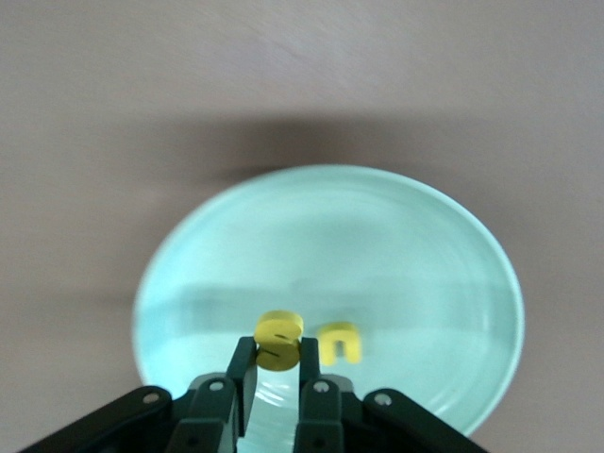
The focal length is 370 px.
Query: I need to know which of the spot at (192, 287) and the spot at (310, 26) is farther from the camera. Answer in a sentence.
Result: Checking the spot at (192, 287) against the spot at (310, 26), the farther from the camera turns out to be the spot at (192, 287).
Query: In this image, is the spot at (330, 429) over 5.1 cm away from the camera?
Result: yes
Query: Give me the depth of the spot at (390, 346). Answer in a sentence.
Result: The camera sees the spot at (390, 346) at a depth of 21.3 cm.
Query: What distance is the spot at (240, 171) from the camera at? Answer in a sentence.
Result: In this image, the depth of the spot at (240, 171) is roughly 18.3 cm.
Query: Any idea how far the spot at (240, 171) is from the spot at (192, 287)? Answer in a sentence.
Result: The actual distance between the spot at (240, 171) and the spot at (192, 287) is close to 6.6 cm.
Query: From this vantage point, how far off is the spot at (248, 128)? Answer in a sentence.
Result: From the lens, the spot at (248, 128) is about 17.6 cm away.
